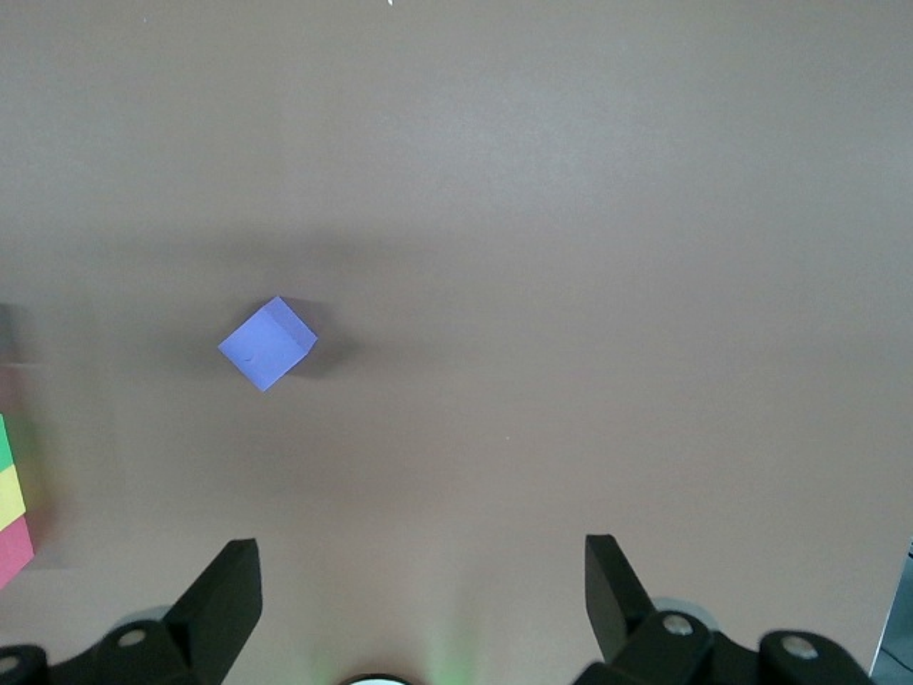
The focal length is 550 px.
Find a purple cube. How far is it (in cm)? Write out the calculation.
Pixel: (274, 338)
Edge pixels: (240, 370), (297, 318)
Size in the image = √((297 - 240)² + (370 - 318)²) = 77 px
Physical size ≈ 7.4 cm
Distance from the camera = focal length × physical size / size in the image = 550 × 7.4 / 77 = 52.9 cm
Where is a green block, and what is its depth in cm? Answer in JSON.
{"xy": [4, 441], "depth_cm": 58.5}
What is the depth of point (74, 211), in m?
0.531
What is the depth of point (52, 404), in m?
0.582
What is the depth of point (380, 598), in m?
0.676
